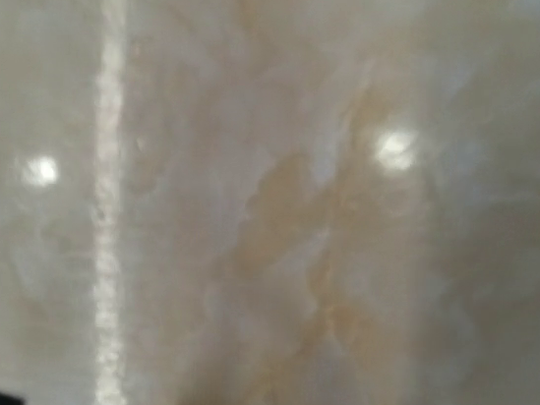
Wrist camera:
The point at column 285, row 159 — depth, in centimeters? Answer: roughly 10.6 cm
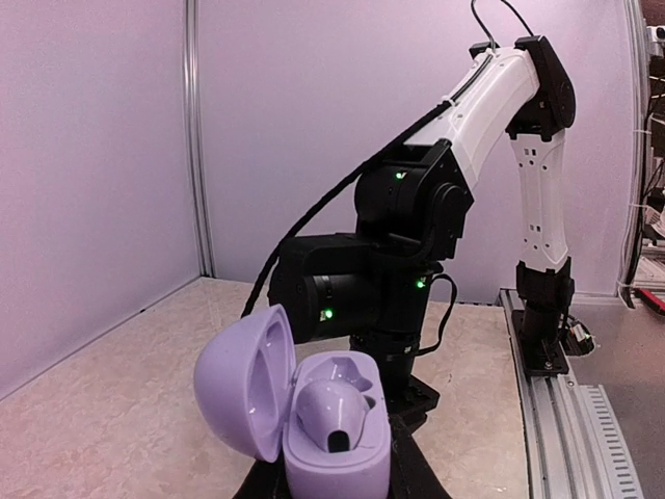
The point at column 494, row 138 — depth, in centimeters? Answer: roughly 28.5 cm
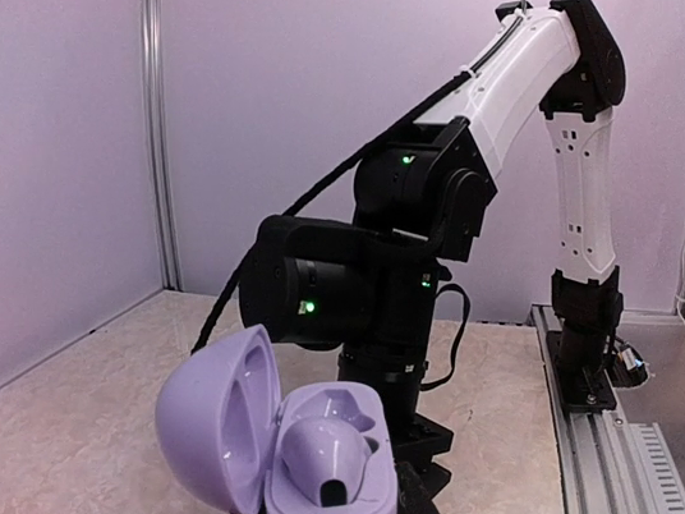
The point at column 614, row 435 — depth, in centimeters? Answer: roughly 40.1 cm
